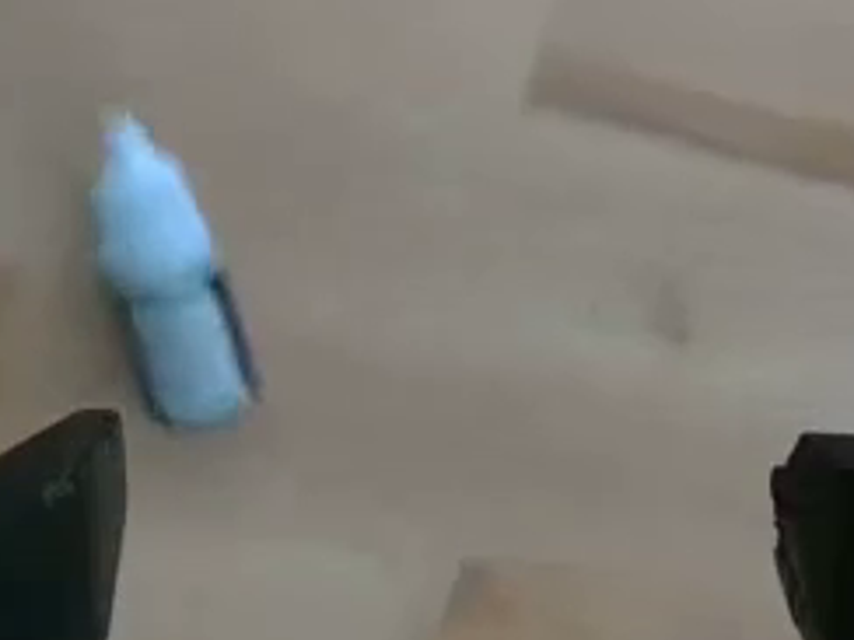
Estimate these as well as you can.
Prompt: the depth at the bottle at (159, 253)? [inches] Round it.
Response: about 7 inches

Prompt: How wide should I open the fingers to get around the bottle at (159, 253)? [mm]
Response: about 17 millimeters

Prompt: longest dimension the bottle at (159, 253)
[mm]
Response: about 52 millimeters

